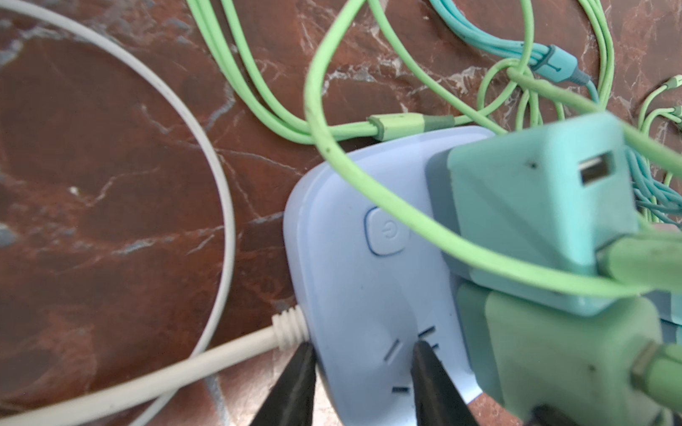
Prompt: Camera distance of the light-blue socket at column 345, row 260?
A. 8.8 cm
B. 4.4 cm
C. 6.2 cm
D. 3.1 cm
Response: A

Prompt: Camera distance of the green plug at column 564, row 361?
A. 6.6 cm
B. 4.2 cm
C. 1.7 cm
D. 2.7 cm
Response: A

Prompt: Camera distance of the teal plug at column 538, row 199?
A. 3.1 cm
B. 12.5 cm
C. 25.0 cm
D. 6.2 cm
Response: D

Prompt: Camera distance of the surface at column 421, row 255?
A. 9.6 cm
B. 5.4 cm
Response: A

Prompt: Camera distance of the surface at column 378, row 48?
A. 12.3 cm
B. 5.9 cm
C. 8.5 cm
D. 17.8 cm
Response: A

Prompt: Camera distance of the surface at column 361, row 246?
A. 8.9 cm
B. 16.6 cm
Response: A

